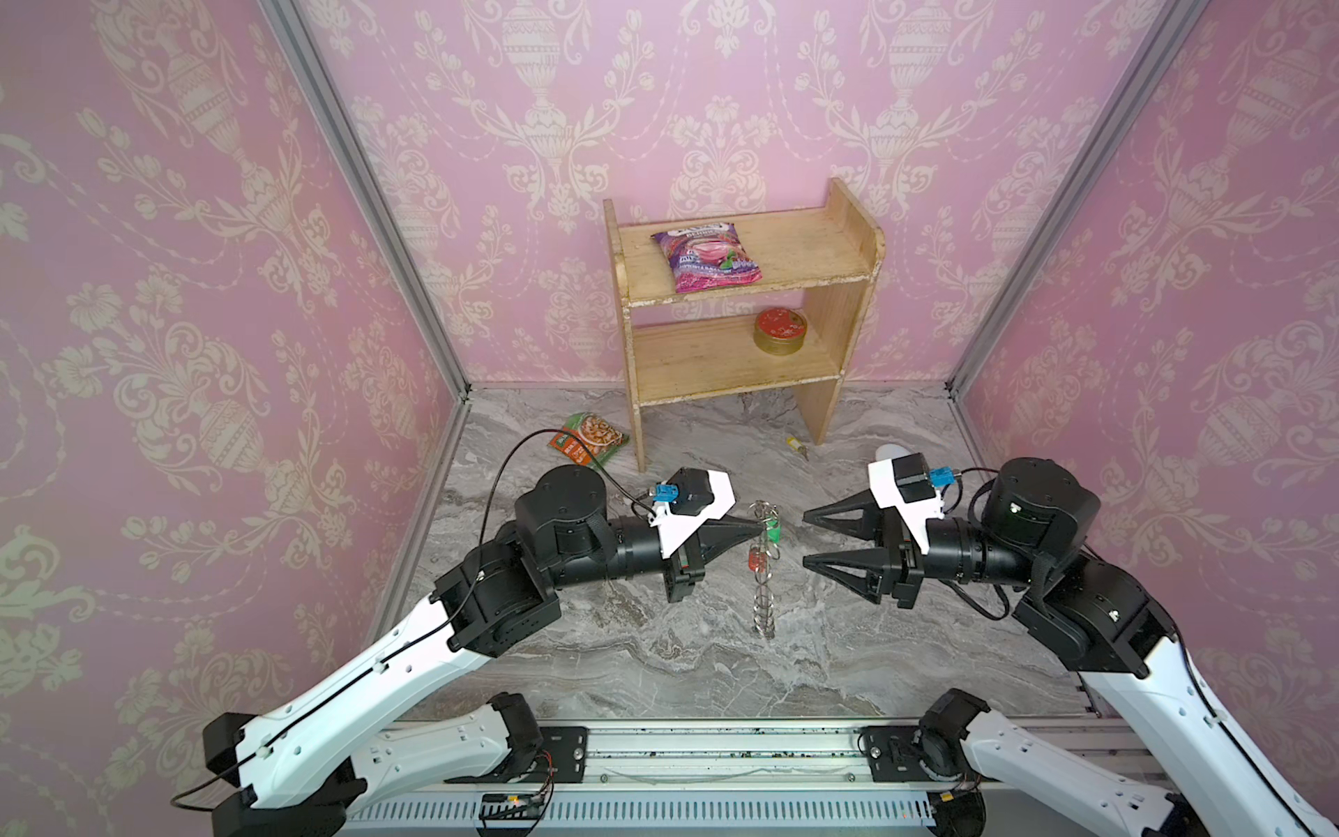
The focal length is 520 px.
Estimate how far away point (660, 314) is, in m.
1.130
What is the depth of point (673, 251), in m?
0.786
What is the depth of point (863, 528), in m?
0.536
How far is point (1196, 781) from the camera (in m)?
0.397
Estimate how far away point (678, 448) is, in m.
1.121
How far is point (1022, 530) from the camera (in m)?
0.420
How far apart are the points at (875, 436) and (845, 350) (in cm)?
30.0
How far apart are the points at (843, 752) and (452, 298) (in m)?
1.094
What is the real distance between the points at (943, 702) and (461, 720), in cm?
60.7
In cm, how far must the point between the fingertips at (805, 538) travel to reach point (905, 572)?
10.1
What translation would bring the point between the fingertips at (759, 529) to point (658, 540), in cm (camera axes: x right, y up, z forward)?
-9.8, -0.1, -5.2
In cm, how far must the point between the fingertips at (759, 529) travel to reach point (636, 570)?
13.2
